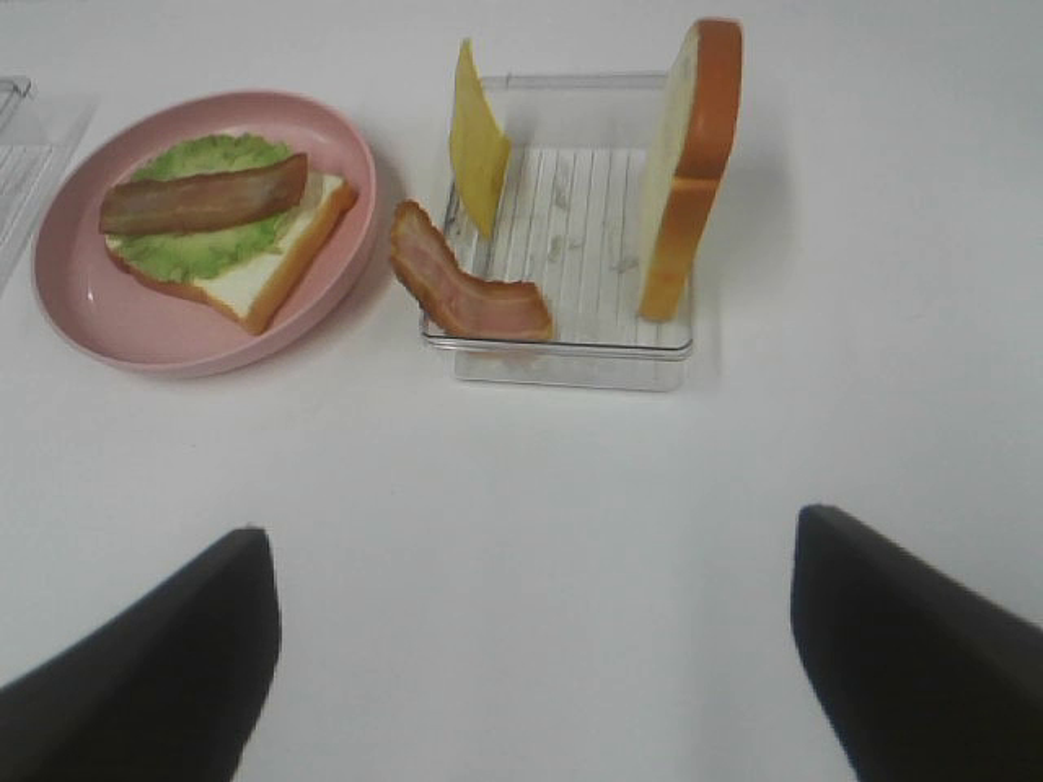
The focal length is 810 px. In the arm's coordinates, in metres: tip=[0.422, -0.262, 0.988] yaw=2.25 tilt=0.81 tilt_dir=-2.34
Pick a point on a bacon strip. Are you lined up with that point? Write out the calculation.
Bacon strip: pixel (204, 202)
Spot straight below the gripper: (581, 687)
Gap right in the picture ≈ -0.211 m
Gap up in the picture ≈ 0.268 m
Picture right, in the arm's axes = (cos(yaw), sin(yaw)) = (cos(2.25), sin(2.25)) = (-0.628, 0.778)
Picture up, in the arm's axes = (-sin(yaw), cos(yaw)) = (-0.778, -0.628)
Move = gap right × picture right + gap up × picture up = -0.211 × (-0.628, 0.778) + 0.268 × (-0.778, -0.628) = (-0.076, -0.332) m
Goal = tip + move = (0.422, -0.262) + (-0.076, -0.332) = (0.346, -0.594) m
Length of the move = √((-0.076)² + (-0.332)²) = 0.341 m
Lined up (within 0.02 m)? 0.341 ≥ 0.02, so no
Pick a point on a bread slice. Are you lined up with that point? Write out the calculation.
Bread slice: pixel (686, 158)
Spot straight below the gripper: (581, 687)
Gap right in the picture ≈ 0.055 m
Gap up in the picture ≈ 0.201 m
Picture right, in the arm's axes = (cos(yaw), sin(yaw)) = (cos(2.25), sin(2.25)) = (-0.628, 0.778)
Picture up, in the arm's axes = (-sin(yaw), cos(yaw)) = (-0.778, -0.628)
Move = gap right × picture right + gap up × picture up = 0.055 × (-0.628, 0.778) + 0.201 × (-0.778, -0.628) = (-0.191, -0.083) m
Goal = tip + move = (0.422, -0.262) + (-0.191, -0.083) = (0.231, -0.345) m
Length of the move = √((-0.191)² + (-0.083)²) = 0.208 m
Lined up (within 0.02 m)? 0.208 ≥ 0.02, so no
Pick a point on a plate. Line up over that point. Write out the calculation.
Plate: pixel (139, 329)
Spot straight below the gripper: (581, 687)
Gap right in the picture ≈ -0.246 m
Gap up in the picture ≈ 0.196 m
Picture right, in the arm's axes = (cos(yaw), sin(yaw)) = (cos(2.25), sin(2.25)) = (-0.628, 0.778)
Picture up, in the arm's axes = (-sin(yaw), cos(yaw)) = (-0.778, -0.628)
Move = gap right × picture right + gap up × picture up = -0.246 × (-0.628, 0.778) + 0.196 × (-0.778, -0.628) = (0.002, -0.314) m
Goal = tip + move = (0.422, -0.262) + (0.002, -0.314) = (0.424, -0.576) m
Length of the move = √(0.002² + (-0.314)²) = 0.314 m
Lined up before the move (within 0.02 m)? 0.314 ≥ 0.02, so no
